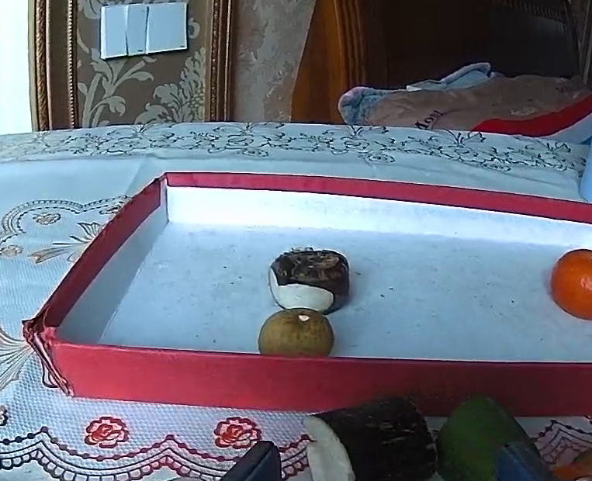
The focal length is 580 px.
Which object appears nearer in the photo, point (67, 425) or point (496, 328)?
point (67, 425)

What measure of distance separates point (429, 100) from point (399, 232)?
3.045ft

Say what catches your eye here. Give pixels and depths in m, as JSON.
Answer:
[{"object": "red tray", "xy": [320, 380], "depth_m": 0.212}]

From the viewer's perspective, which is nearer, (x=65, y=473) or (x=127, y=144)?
(x=65, y=473)

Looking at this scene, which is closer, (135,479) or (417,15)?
(135,479)

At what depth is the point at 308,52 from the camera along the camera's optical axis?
1.273 m

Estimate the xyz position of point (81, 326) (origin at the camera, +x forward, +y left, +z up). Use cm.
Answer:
(25.2, 9.9, -3.6)

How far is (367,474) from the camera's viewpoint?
16.7 centimetres

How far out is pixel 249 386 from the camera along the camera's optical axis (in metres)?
0.216

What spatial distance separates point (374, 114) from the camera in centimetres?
118.0

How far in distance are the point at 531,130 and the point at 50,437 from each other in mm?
1290

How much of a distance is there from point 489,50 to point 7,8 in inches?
59.76

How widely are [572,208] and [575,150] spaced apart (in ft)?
1.180

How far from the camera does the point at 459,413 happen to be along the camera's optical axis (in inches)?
7.31

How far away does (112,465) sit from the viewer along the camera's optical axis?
0.196 m

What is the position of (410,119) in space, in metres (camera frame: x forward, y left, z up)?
(1.137, -0.224, 0.245)

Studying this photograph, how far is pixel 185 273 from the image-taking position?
32.6 centimetres

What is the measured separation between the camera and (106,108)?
3.114 ft
